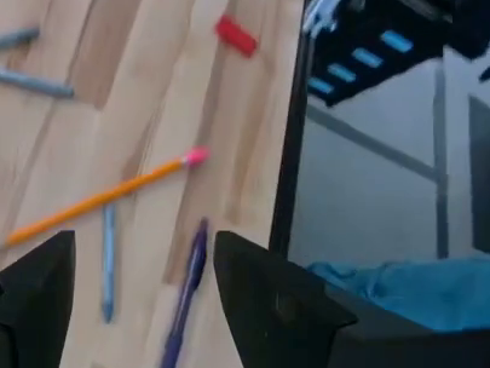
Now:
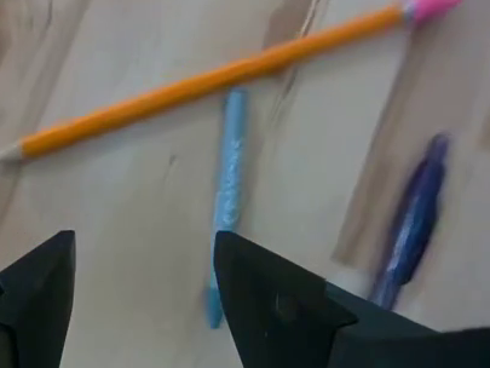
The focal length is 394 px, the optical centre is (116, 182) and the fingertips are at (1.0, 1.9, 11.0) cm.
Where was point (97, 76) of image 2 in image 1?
[41, 202]
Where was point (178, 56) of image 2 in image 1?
[80, 189]
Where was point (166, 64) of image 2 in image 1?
[73, 194]
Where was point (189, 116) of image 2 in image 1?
[88, 218]
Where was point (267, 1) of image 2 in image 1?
[119, 159]
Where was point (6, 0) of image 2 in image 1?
out of view
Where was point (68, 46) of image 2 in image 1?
[25, 188]
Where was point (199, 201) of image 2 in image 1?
[95, 259]
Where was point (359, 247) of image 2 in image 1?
[175, 274]
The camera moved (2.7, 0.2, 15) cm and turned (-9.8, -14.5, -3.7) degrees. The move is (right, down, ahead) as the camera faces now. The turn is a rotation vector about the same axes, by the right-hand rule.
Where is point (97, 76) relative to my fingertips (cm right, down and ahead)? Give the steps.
Same point in image 1: (41, 202)
Lens distortion: small
Without the rotation = (41, 202) rotated by (9.8, 14.5, 3.7) degrees = (143, 133)
Parallax in y = 133 − 76 = 57 px
Pixels from centre = 133 − 182 = -49 px
Depth = (focal length × move down − pixels from centre × move ahead) ÷ parallax = (394 × 0.2 − (-49) × 15) ÷ 57 = (78.8 − (-735)) ÷ 57 = 813.8 ÷ 57 = 14.3 cm
Right of the camera = (x − centre x) × depth ÷ focal length = (97 − 116) × 14.3 ÷ 394 = -0.7 cm
Down from the camera = (y − centre y) × depth ÷ focal length = (76 − 182) × 14.3 ÷ 394 = -3.8 cm
Offset = (right, down, depth) − fingertips = (-0.7, -3.8, 14.3) − (1.0, 1.9, 11.0) = (-1.7, -5.7, 3.3) cm
If I closed now, would that point be between the fingertips? no
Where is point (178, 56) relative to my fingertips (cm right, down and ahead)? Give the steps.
Same point in image 1: (80, 189)
Lens distortion: small
Without the rotation = (80, 189) rotated by (9.8, 14.5, 3.7) degrees = (183, 121)
Parallax in y = 121 − 56 = 65 px
Pixels from centre = 121 − 182 = -61 px
Depth = (focal length × move down − pixels from centre × move ahead) ÷ parallax = (394 × 0.2 − (-61) × 15) ÷ 65 = (78.8 − (-915)) ÷ 65 = 993.8 ÷ 65 = 15.3 cm
Right of the camera = (x − centre x) × depth ÷ focal length = (178 − 116) × 15.3 ÷ 394 = 2.4 cm
Down from the camera = (y − centre y) × depth ÷ focal length = (56 − 182) × 15.3 ÷ 394 = -4.9 cm
Offset = (right, down, depth) − fingertips = (2.4, -4.9, 15.3) − (1.0, 1.9, 11.0) = (1.4, -6.8, 4.3) cm
If I closed now, would that point be between the fingertips? no
